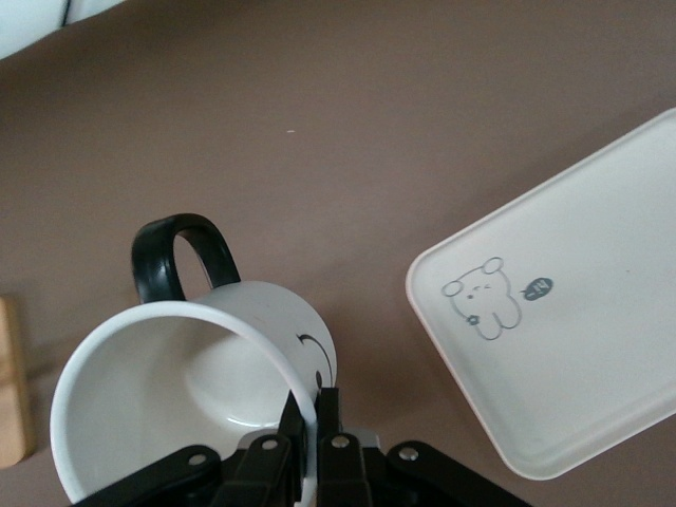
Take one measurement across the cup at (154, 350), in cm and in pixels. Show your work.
True size ≈ 10.4 cm
Edge pixels: (62, 374), (314, 311)
Apparent size = √((314 − 62)² + (374 − 311)²) = 260 px
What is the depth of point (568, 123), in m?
0.369
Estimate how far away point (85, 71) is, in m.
0.407
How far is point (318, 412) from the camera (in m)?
0.141
